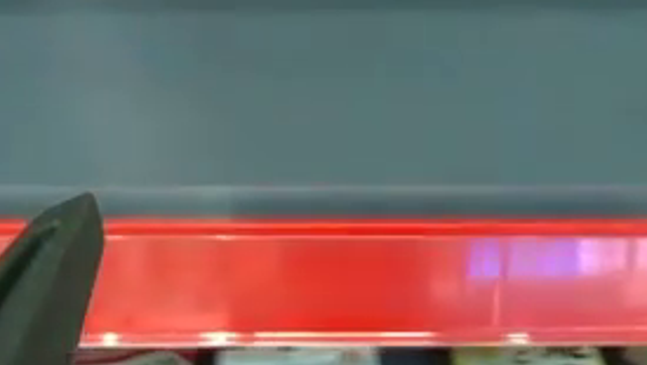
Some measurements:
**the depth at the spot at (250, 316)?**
approx. 229 millimeters

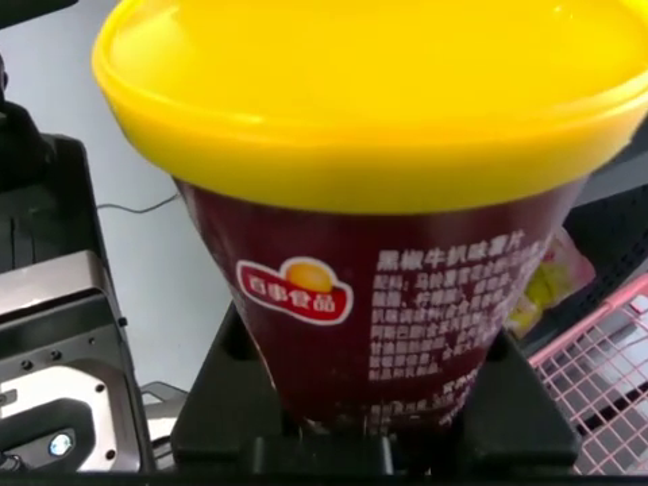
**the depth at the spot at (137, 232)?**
approx. 1398 millimeters

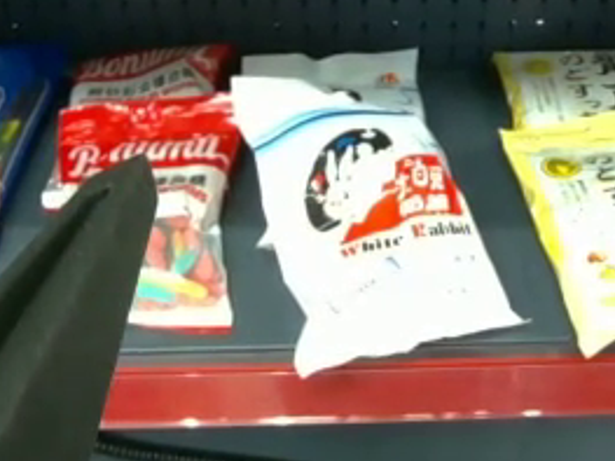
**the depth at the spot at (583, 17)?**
approx. 572 millimeters

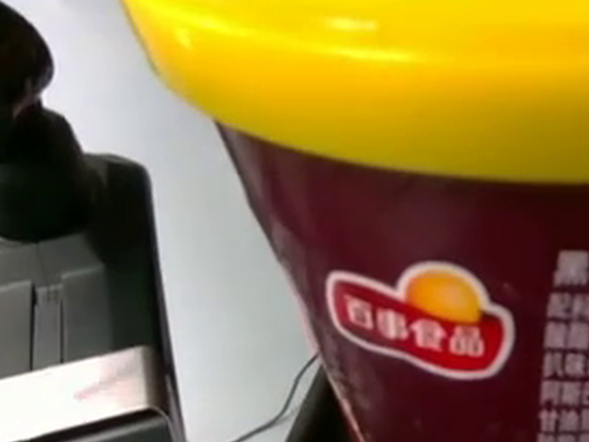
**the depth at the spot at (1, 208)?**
approx. 533 millimeters

